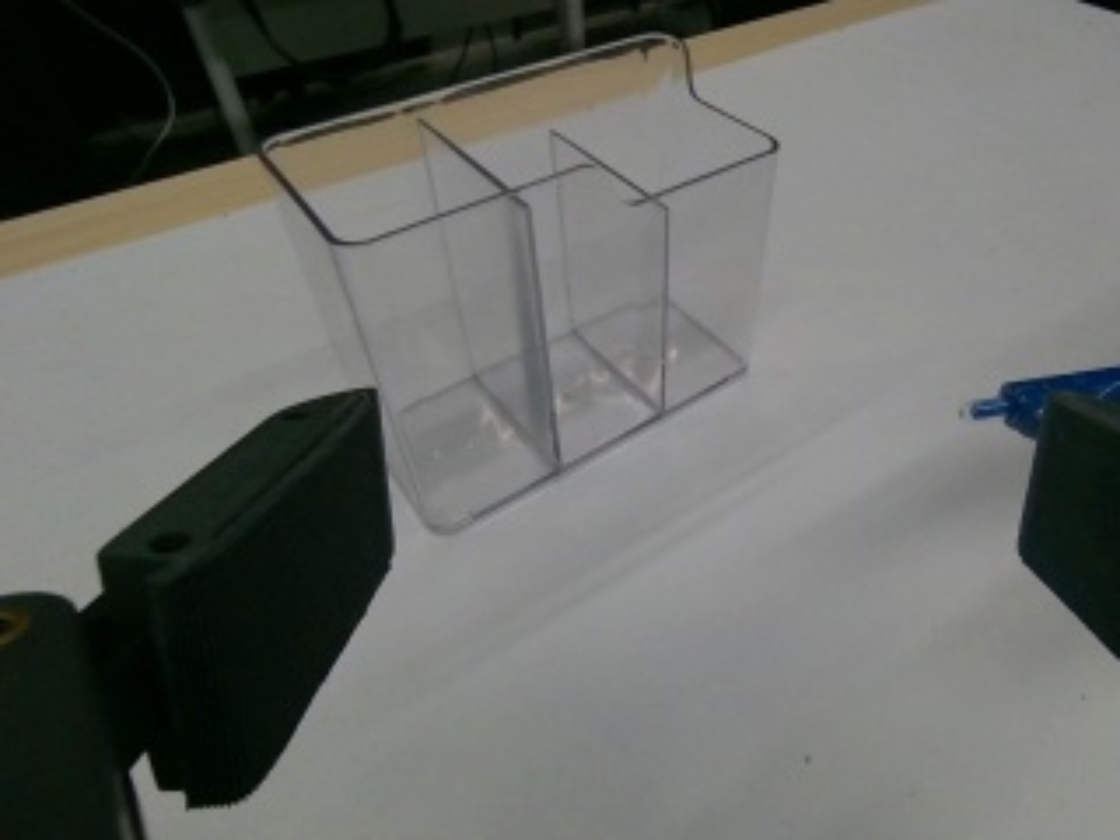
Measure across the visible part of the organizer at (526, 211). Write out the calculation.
Physical span ≈ 11.3 cm
Edges: (489, 81), (631, 431)
Apparent span = √((631 - 489)² + (431 - 81)²) = 378 px
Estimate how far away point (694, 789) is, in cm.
17.4
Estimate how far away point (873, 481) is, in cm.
23.9
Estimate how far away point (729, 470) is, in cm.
24.2
